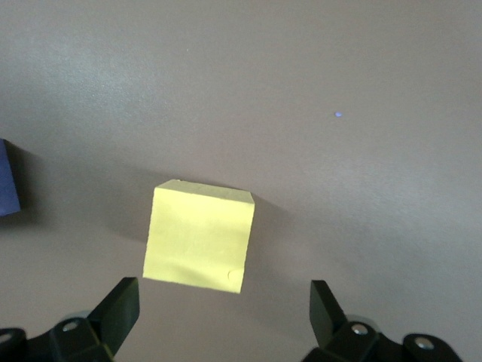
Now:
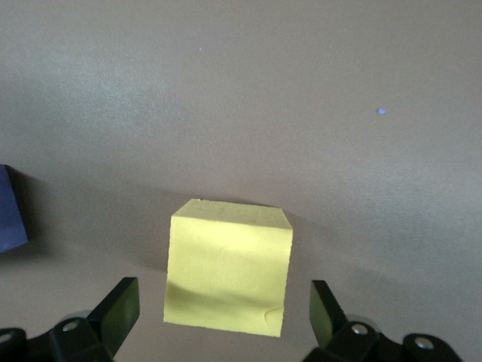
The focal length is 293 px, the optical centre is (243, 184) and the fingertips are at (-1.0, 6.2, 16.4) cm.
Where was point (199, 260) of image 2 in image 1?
[176, 226]
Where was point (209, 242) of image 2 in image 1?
[185, 211]
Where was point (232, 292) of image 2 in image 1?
[202, 255]
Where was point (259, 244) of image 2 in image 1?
[226, 214]
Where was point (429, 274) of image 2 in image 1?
[371, 255]
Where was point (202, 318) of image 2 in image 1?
[175, 276]
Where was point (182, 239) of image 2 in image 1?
[163, 207]
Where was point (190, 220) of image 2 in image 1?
[170, 192]
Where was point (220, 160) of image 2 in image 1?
[199, 147]
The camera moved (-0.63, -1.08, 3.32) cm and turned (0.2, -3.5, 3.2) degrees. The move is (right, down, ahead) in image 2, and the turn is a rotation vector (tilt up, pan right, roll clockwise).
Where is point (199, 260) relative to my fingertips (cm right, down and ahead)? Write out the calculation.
Same point in image 1: (176, 226)
Lens distortion: small
Without the rotation = (176, 226) rotated by (-0.2, 3.5, -3.2) degrees = (197, 230)
Disparity in y = 230 - 260 = -30 px
Pixels from centre = 230 - 184 = 46 px
Depth = (focal length * move down - pixels from centre * move ahead) / disparity = (293 * (-1.08) - 46 * 3.32) / (-30) = (-316.44 - 152.72) / (-30) = -469.16 / (-30) = 15.6 cm
Right of the camera = (x - centre x) * depth / focal length = (199 - 243) * 15.6 / 293 = -2.3 cm
Down from the camera = (y - centre y) * depth / focal length = (260 - 184) * 15.6 / 293 = 4.0 cm
Offset = (right, down, depth) - fingertips = (-2.3, 4.0, 15.6) - (-1.0, 6.2, 16.4) = (-1.3, -2.2, -0.8) cm
Between the fingers? no
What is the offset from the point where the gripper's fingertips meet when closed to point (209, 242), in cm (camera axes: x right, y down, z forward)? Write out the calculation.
Same point in image 1: (185, 211)
Lens distortion: small
Without the rotation = (185, 211) rotated by (-0.2, 3.5, -3.2) degrees = (205, 214)
Disparity in y = 214 - 242 = -28 px
Pixels from centre = 214 - 184 = 30 px
Depth = (focal length * move down - pixels from centre * move ahead) / disparity = (293 * (-1.08) - 30 * 3.32) / (-28) = (-316.44 - 99.6) / (-28) = -416.04 / (-28) = 14.9 cm
Right of the camera = (x - centre x) * depth / focal length = (209 - 243) * 14.9 / 293 = -1.7 cm
Down from the camera = (y - centre y) * depth / focal length = (242 - 184) * 14.9 / 293 = 2.9 cm
Offset = (right, down, depth) - fingertips = (-1.7, 2.9, 14.9) - (-1.0, 6.2, 16.4) = (-0.7, -3.3, -1.5) cm
Between the fingers? no
